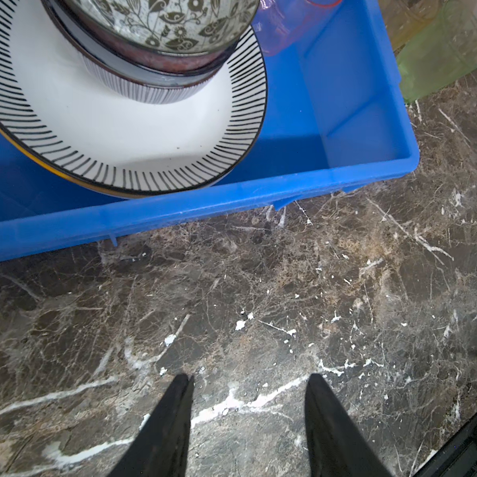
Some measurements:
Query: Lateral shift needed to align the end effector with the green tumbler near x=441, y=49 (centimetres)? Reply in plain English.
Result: For the green tumbler near x=441, y=49: 23.1 cm right.
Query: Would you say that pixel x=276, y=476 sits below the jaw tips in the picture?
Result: Yes.
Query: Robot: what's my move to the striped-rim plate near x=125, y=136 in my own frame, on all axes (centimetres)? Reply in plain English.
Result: 9.0 cm left, 6.2 cm up and 15.3 cm forward.
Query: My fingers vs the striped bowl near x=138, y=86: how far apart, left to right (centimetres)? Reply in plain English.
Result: Roughly 6.2 cm left.
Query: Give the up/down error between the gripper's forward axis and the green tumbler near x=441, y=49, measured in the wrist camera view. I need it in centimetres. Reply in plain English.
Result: You need 13.2 cm up.
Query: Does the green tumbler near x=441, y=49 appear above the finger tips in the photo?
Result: Yes.
